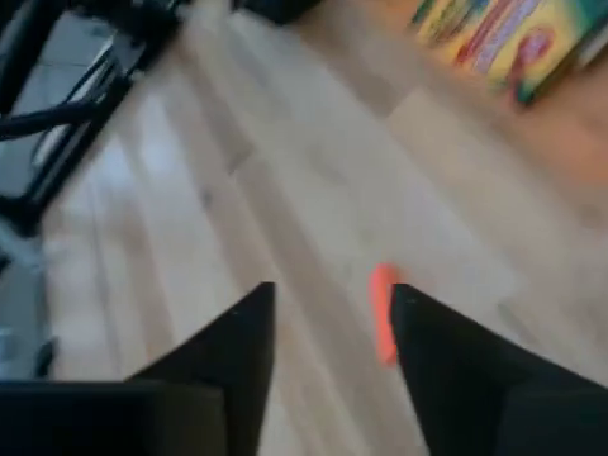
In this picture, how far from the camera is pixel 247,209 (m)?

Approx. 0.364 meters

In this picture, how far from the camera is pixel 489,281 (m)?

Approx. 0.227 meters

In this picture, how far from the camera is pixel 46,303 (m)?

Approx. 0.581 meters

In this picture, how far from the camera is pixel 443,75 (m)?

Approx. 0.275 meters

In this picture, how far from the camera is pixel 579,52 (m)?

Approx. 0.215 meters

In this picture, how far from the camera is pixel 574,362 (m)?

Approx. 0.196 meters

